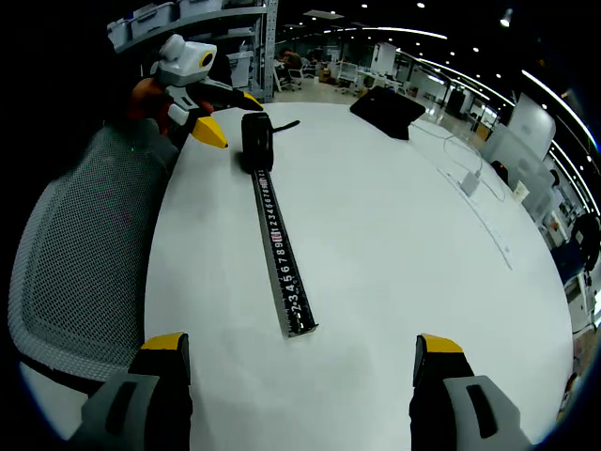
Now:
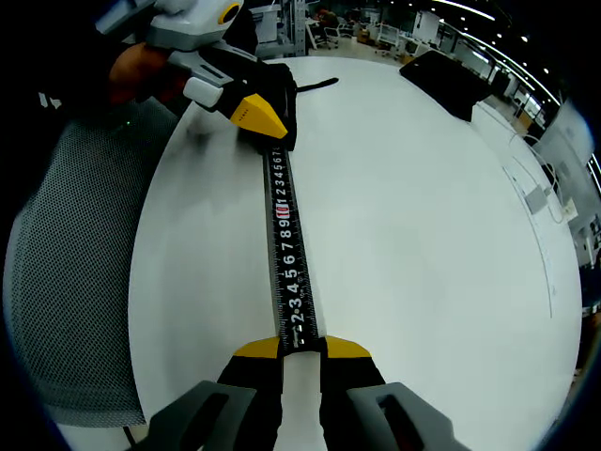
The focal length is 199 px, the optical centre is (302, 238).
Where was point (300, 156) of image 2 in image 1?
[277, 175]
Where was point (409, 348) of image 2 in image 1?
[373, 283]
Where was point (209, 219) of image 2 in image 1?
[218, 214]
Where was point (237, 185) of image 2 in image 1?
[236, 194]
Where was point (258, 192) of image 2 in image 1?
[251, 197]
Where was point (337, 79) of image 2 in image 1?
[299, 121]
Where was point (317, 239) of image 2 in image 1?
[294, 220]
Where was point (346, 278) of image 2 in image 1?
[315, 240]
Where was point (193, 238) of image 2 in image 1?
[207, 226]
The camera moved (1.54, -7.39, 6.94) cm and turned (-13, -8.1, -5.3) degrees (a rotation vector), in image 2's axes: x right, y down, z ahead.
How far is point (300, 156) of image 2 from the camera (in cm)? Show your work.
In image 1: (277, 175)
Lens distortion: small
Corrected for the turn = (277, 175) rotated by (13, 8.1, 5.3) degrees = (313, 120)
Shift in y = 120 - 156 = -36 px
Pixels from centre = 120 - 238 = -118 px
Depth = (focal length * move down - pixels from centre * move ahead) / shift = (199 * (-7.39) - (-118) * 6.94) / (-36) = (-1470.61 - (-818.92)) / (-36) = -651.69 / (-36) = 18.1 cm
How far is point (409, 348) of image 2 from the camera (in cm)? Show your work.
In image 1: (373, 283)
Lens distortion: too large to triangulate
Depth ~ 12.0 cm
